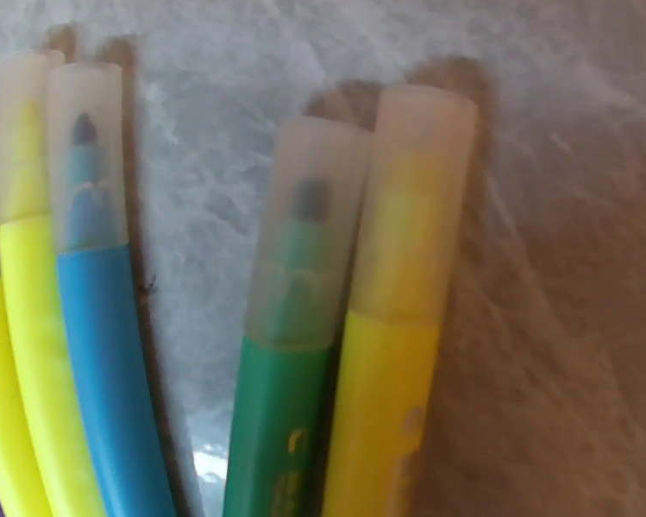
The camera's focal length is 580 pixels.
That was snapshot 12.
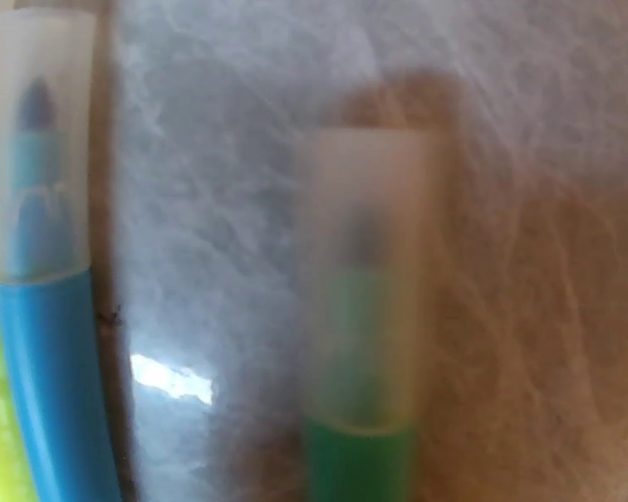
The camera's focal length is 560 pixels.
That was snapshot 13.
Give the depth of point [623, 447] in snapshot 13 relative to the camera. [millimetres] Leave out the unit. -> 77
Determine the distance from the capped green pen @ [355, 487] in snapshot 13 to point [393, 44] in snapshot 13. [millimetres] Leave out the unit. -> 58
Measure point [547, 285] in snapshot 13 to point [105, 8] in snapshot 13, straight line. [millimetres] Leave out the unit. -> 74
